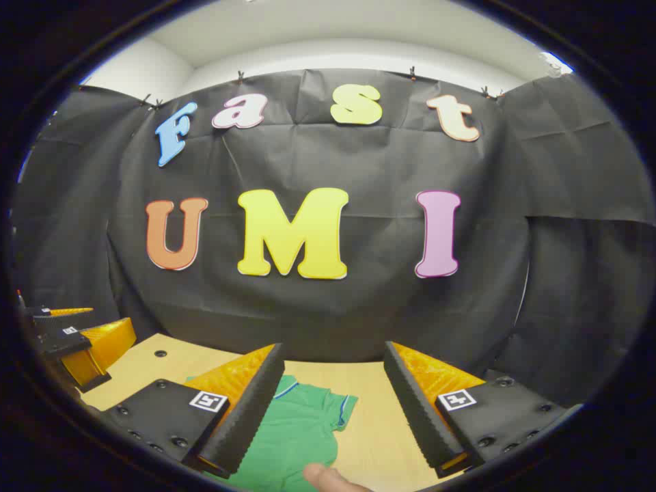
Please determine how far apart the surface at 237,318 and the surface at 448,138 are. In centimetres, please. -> 108.9 centimeters
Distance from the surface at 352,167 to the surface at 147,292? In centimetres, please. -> 95.2 centimeters
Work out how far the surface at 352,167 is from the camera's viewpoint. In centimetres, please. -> 68.2 centimeters
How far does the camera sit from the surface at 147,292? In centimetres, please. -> 63.4 centimeters
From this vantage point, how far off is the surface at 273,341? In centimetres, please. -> 67.2 centimeters
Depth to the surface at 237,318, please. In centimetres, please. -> 66.4 centimeters
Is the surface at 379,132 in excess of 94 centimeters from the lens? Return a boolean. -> false
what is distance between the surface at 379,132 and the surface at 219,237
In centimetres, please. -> 69.8 centimeters
